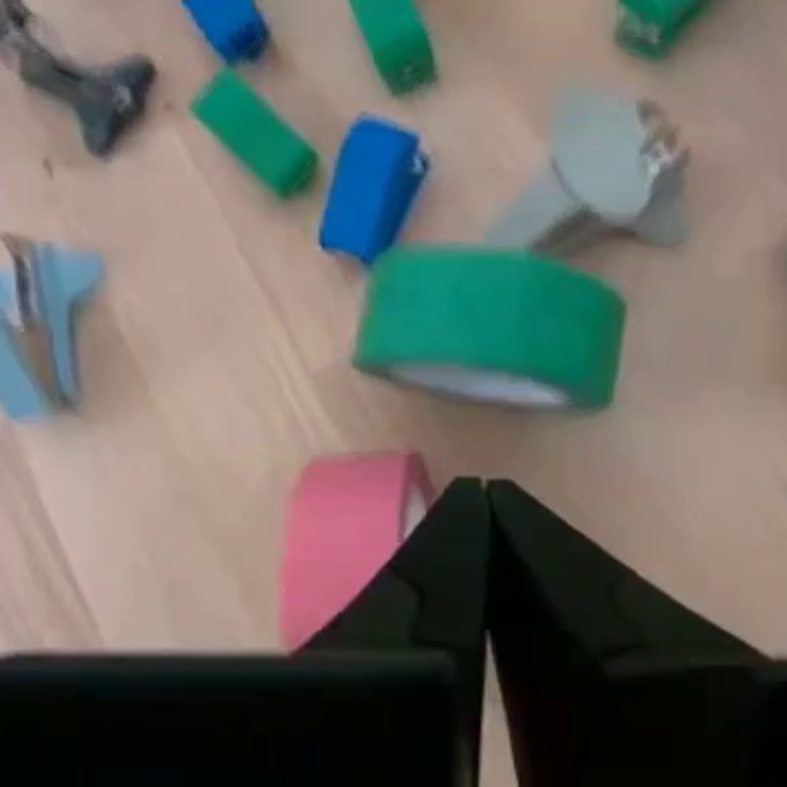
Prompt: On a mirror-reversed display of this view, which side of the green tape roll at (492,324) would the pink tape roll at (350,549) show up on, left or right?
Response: Right

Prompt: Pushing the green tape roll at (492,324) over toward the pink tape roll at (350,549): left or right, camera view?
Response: Left

